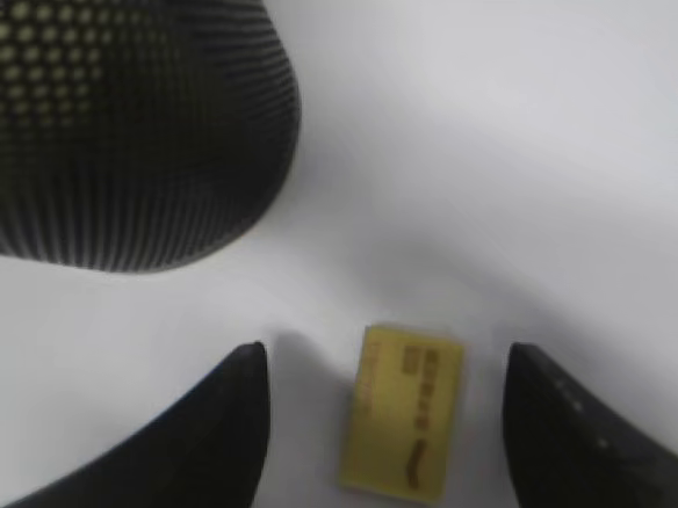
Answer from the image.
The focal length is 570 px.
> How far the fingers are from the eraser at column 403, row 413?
0.3 inches
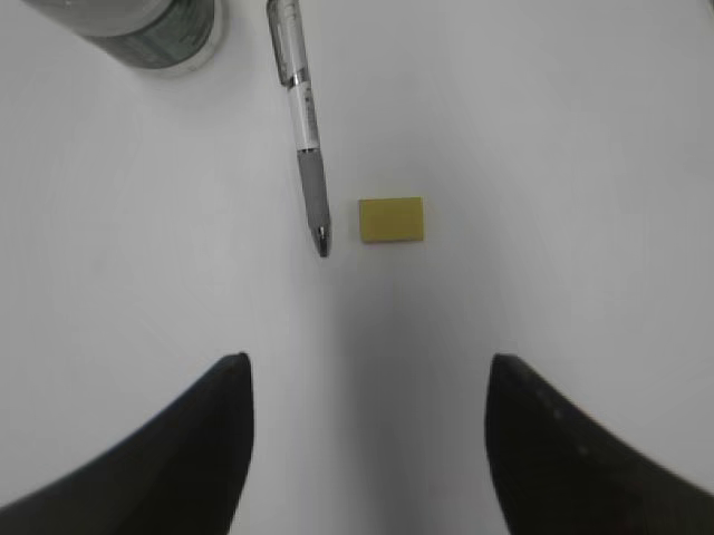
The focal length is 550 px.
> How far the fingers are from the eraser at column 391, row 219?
6.4 inches
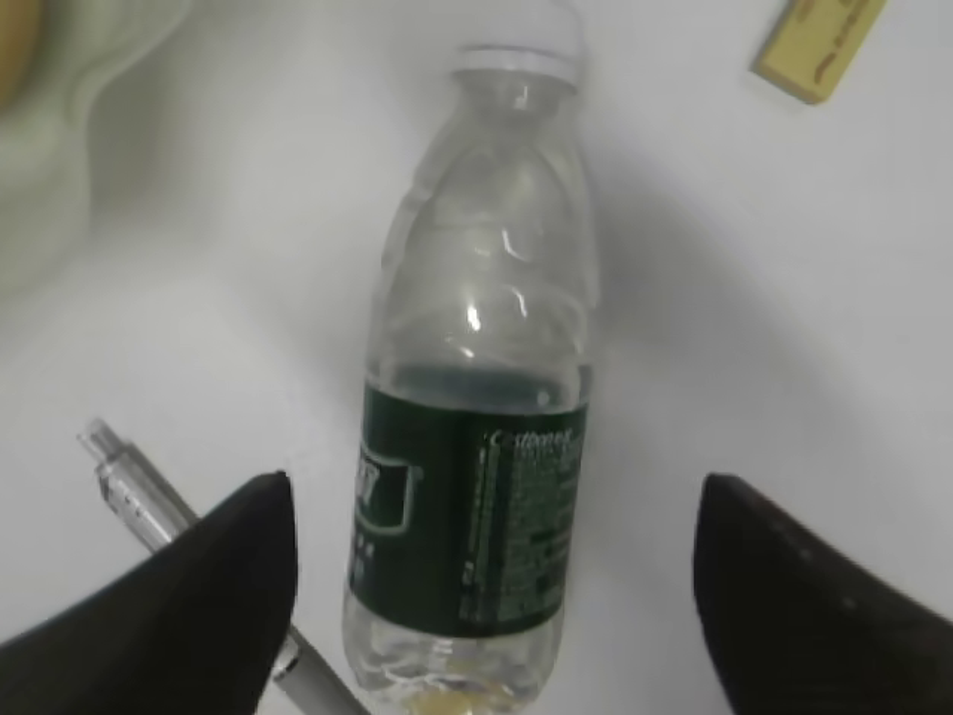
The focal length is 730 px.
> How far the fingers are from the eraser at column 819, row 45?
6.3 inches
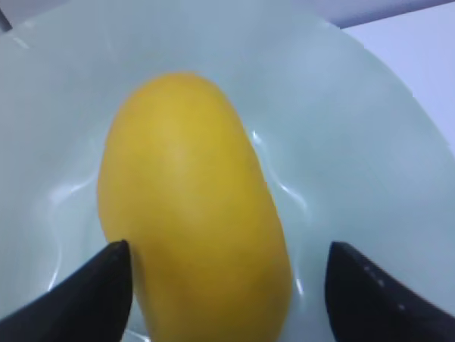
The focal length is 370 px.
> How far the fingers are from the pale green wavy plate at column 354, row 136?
3.1 inches
